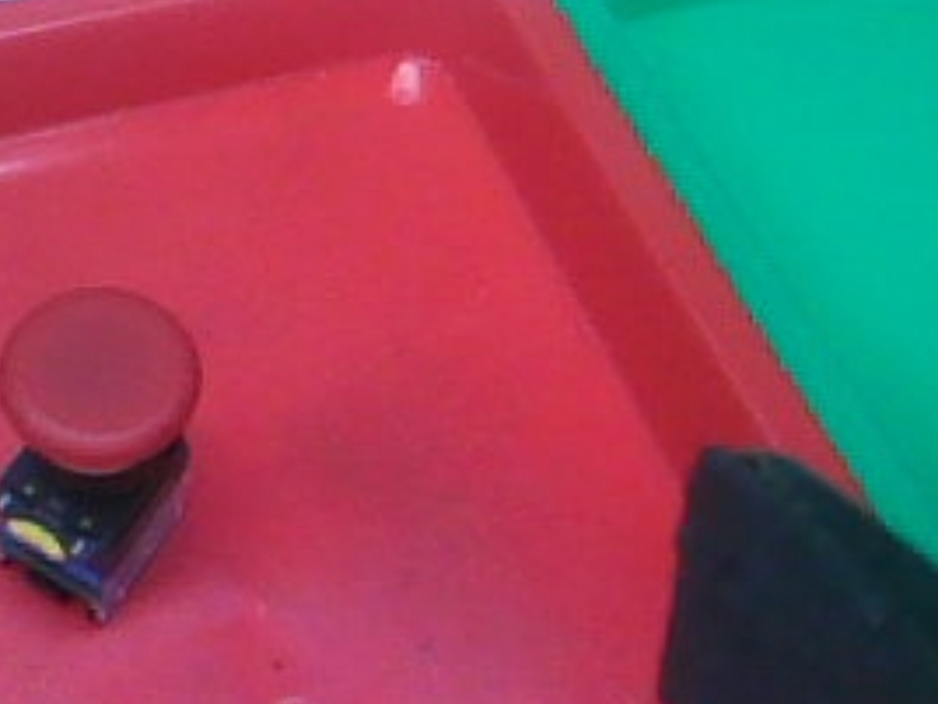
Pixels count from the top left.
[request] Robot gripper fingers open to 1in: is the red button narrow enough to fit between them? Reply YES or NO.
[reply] NO
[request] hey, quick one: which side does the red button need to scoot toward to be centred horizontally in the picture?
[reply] Right
